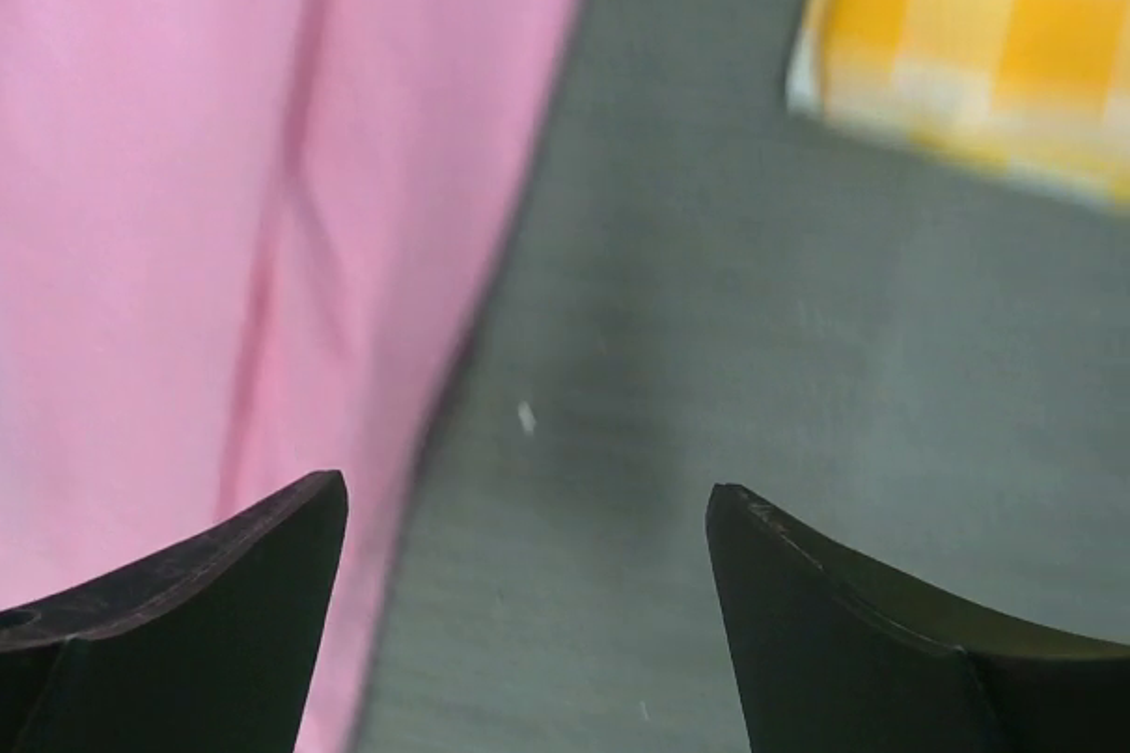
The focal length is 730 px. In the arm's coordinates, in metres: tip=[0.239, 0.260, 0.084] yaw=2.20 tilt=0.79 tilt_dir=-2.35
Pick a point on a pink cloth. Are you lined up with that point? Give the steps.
Pink cloth: pixel (228, 183)
Spot straight below the gripper: (563, 454)
Offset right in the image ≈ -0.096 m
Offset up in the image ≈ 0.079 m
Image right, in the arm's axes = (cos(yaw), sin(yaw)) = (cos(2.20), sin(2.20)) = (-0.589, 0.808)
Image up, in the arm's axes = (-sin(yaw), cos(yaw)) = (-0.808, -0.589)
Move = offset right × image right + offset up × image up = -0.096 × (-0.589, 0.808) + 0.079 × (-0.808, -0.589) = (-0.007, -0.124) m
Goal = tip + move = (0.239, 0.260) + (-0.007, -0.124) = (0.232, 0.136) m
Distance to move = √((-0.007)² + (-0.124)²) = 0.124 m
Lined up (within 0.02 m)? 0.124 ≥ 0.02, so no
